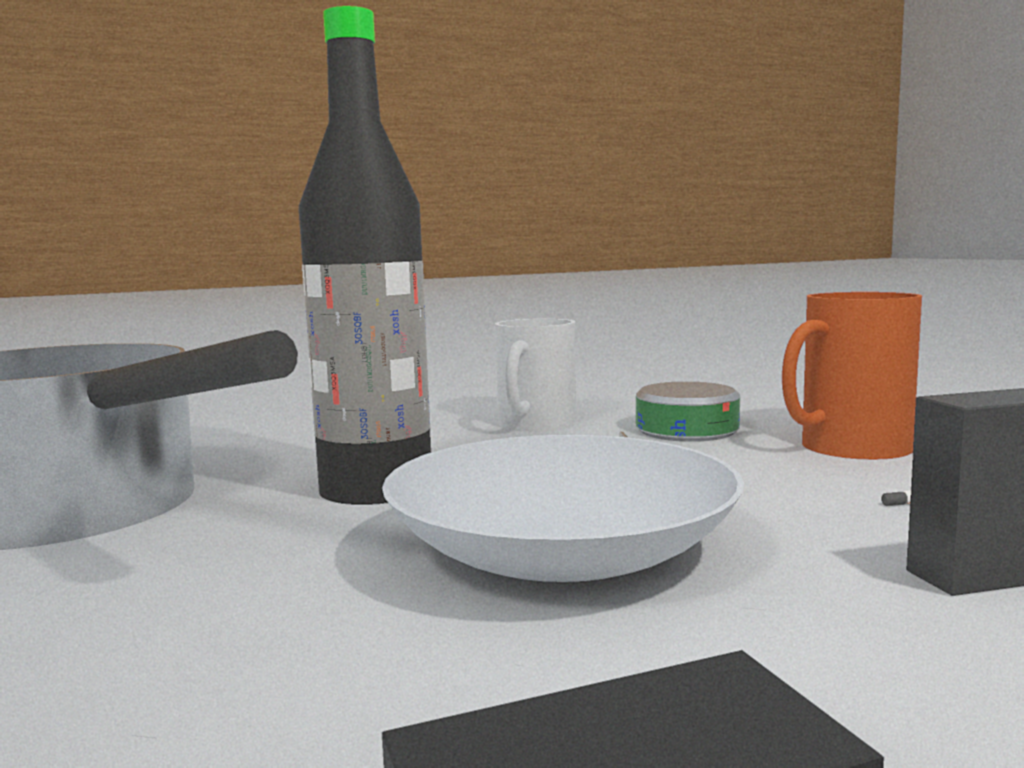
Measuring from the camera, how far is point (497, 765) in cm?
21.3

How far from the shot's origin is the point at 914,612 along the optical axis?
0.354 meters

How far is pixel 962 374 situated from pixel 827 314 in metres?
0.428

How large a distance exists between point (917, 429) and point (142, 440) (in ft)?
1.392

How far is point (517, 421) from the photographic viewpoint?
2.322 feet

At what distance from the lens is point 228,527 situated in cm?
48.7

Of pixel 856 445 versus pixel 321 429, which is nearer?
pixel 321 429

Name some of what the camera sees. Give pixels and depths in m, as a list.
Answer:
- bottle [362,283]: 0.497 m
- can [688,411]: 0.648 m

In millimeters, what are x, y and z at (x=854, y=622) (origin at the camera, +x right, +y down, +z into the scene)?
(143, 100, 347)

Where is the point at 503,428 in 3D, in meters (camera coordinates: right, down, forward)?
(-0.007, 0.039, 0.720)

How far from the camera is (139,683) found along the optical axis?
31.5cm

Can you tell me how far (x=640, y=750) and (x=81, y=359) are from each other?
53.4 centimetres

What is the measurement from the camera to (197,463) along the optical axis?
2.077 feet

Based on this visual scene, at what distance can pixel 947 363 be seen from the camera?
0.992 meters

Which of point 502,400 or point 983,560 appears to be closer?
point 983,560

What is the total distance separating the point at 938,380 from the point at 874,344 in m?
0.371

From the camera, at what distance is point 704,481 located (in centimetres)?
45.3
